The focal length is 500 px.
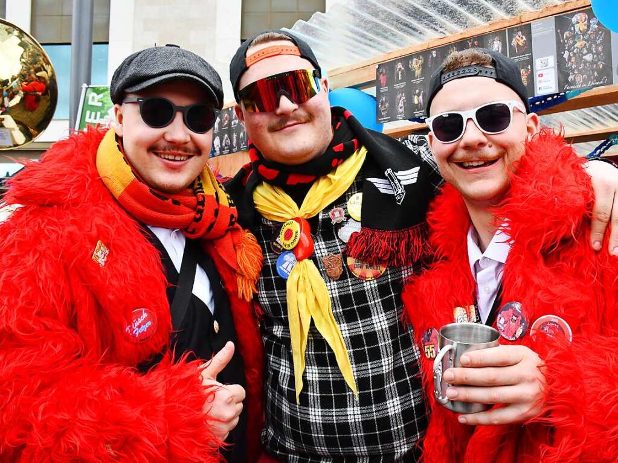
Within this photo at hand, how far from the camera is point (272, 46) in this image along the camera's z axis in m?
2.13

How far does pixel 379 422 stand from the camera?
190 centimetres

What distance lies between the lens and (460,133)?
168 centimetres

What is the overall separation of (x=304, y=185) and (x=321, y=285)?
453mm

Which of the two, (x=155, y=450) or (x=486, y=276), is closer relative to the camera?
(x=155, y=450)

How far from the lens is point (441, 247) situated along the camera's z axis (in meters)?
1.90

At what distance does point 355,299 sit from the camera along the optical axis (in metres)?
1.99

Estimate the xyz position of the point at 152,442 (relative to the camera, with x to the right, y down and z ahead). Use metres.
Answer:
(-0.44, 0.60, 1.42)

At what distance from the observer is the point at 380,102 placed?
394cm

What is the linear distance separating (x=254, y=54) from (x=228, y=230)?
0.76 metres

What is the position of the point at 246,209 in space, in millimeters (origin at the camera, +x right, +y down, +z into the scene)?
(-276, -96, 2217)

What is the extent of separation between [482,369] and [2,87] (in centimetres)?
352

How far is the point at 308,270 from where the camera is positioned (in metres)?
2.01

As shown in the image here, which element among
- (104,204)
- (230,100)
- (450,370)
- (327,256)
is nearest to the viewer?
(450,370)

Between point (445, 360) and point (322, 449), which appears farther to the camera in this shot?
point (322, 449)

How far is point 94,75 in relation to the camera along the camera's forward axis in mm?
12734

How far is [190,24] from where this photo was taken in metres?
11.1

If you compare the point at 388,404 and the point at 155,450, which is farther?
the point at 388,404

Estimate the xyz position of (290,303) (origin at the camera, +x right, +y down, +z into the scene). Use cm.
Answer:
(-8, 29, 202)

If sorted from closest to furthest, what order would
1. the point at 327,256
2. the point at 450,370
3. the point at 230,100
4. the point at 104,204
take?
the point at 450,370, the point at 104,204, the point at 327,256, the point at 230,100

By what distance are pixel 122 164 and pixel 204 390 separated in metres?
0.84

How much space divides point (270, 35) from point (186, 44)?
987 centimetres

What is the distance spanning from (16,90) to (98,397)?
9.33 feet
